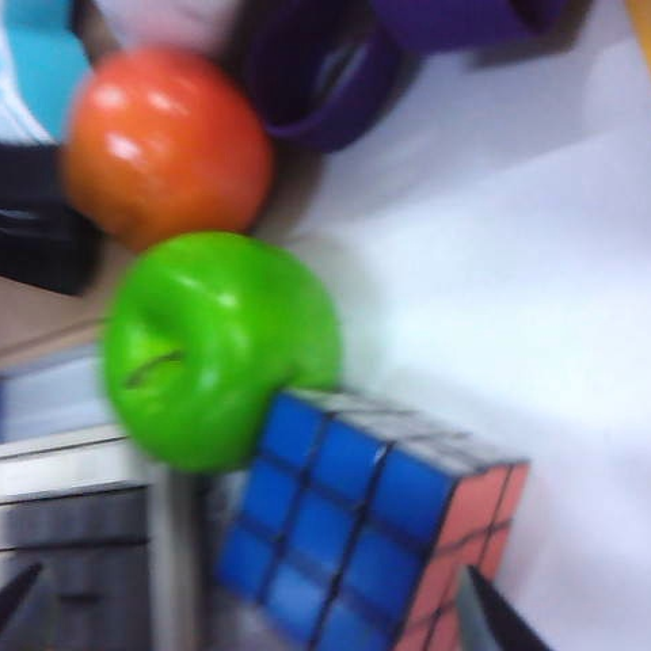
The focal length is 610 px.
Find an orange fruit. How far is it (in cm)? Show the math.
Position in the image: (166, 144)
Endpoints: (63, 164), (261, 125)
Span in the image = sqrt((261 - 63)**2 + (164 - 125)**2) = 202 px
Real span ~ 7.2 cm
Depth = focal length * real span / span in the image = 610 * 7.2 / 202 = 21.7 cm
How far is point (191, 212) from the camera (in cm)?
21.5
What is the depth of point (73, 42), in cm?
28.3
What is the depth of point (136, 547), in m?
0.224
